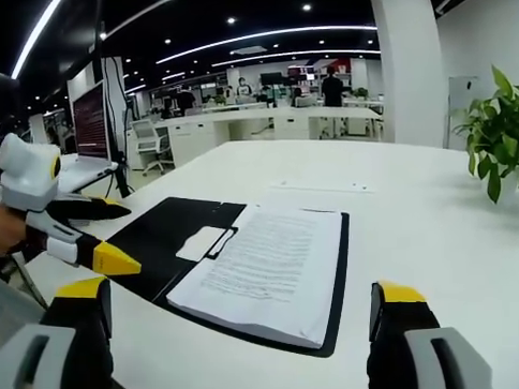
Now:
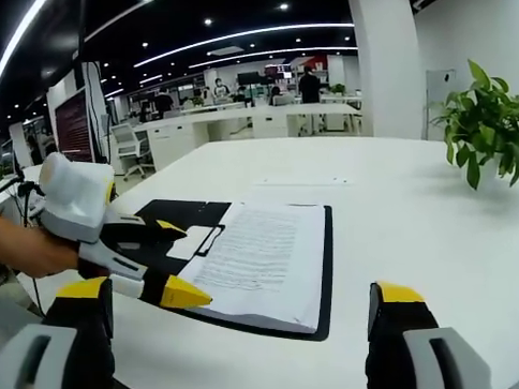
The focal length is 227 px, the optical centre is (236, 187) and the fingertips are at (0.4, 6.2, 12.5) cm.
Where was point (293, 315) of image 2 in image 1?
[299, 329]
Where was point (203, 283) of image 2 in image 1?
[210, 287]
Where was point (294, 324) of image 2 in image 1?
[300, 338]
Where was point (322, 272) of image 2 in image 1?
[334, 284]
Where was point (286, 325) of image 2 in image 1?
[292, 338]
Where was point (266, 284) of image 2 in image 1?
[275, 293]
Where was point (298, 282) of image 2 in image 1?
[309, 293]
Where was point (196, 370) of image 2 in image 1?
[195, 377]
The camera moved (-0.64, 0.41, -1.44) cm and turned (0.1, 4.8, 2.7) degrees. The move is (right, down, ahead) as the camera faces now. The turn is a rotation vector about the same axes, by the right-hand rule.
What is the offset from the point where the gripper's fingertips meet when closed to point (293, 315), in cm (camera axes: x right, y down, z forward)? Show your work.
In image 1: (299, 329)
Lens distortion: too large to triangulate
Estimated depth ~ 23.4 cm
Right of the camera ~ 6.8 cm
Down from the camera ~ 15.3 cm
Offset = (right, down, depth) - fingertips = (6.8, 15.3, 23.4) - (0.4, 6.2, 12.5) = (6.4, 9.1, 10.9) cm
Is that point where the fingertips would close? no
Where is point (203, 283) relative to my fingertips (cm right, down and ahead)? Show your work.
In image 1: (210, 287)
Lens distortion: small
With the camera's turn undone = (210, 287) rotated by (-0.1, -4.8, -2.7) degrees = (195, 290)
Shift in x = 195 - 203 = -8 px, too small to triangulate
Estimated depth ~ 30.8 cm
Right of the camera ~ -4.9 cm
Down from the camera ~ 14.0 cm
Offset = (right, down, depth) - fingertips = (-4.9, 14.0, 30.8) - (0.4, 6.2, 12.5) = (-5.3, 7.8, 18.3) cm
Is that point where the fingertips would close? no
